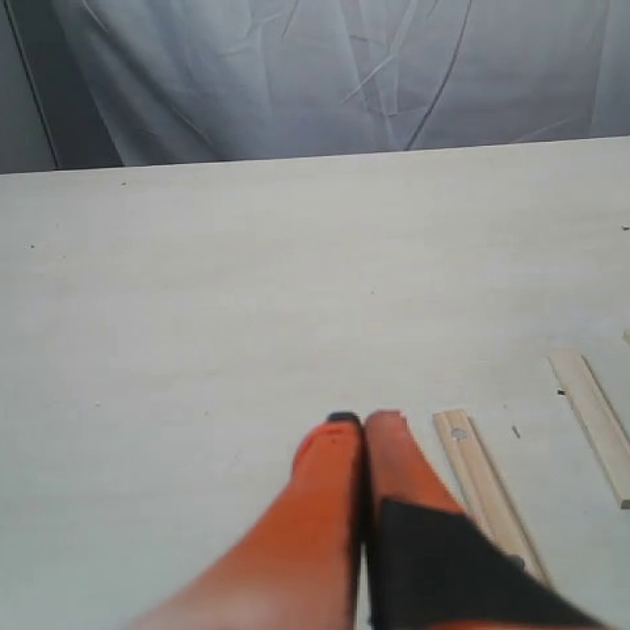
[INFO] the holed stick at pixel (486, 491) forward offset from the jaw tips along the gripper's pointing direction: 16 cm
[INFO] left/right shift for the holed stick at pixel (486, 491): 6 cm right
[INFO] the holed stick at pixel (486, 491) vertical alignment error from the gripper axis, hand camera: 13 cm down
